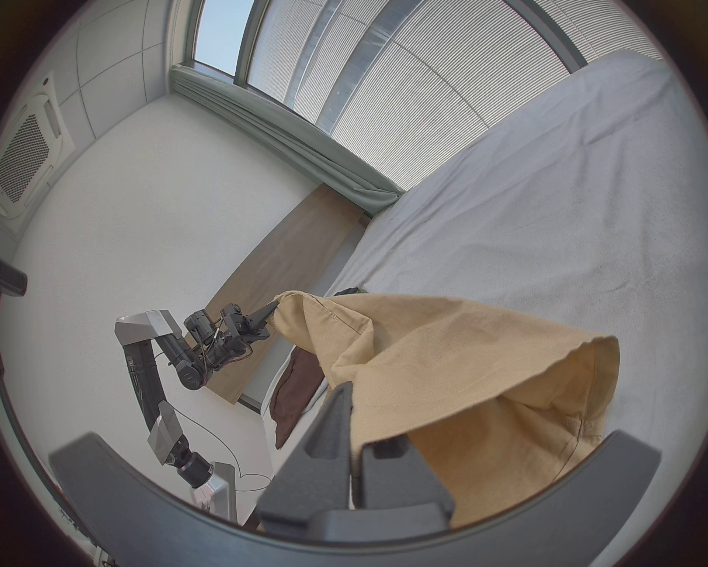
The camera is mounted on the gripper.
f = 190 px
In this picture, how far from the camera is the spot at (499, 177) in cm?
35.8 cm
Depth to the spot at (330, 282), please. I need it in cm.
117.4 cm
Which is closer to the camera if you compare the spot at (301, 156) and the spot at (498, 257)?
The spot at (498, 257)
The spot at (294, 205) from the spot at (489, 284), distance in cm?
128.9 cm
From where the camera is, is the spot at (294, 205) the more distant one compared to the spot at (489, 284)?
Yes
What's the camera's distance to the spot at (191, 198) in cm?
91.0 cm
How far apart, point to point, are the spot at (499, 177) and the spot at (498, 257) in cm?
28.0 cm
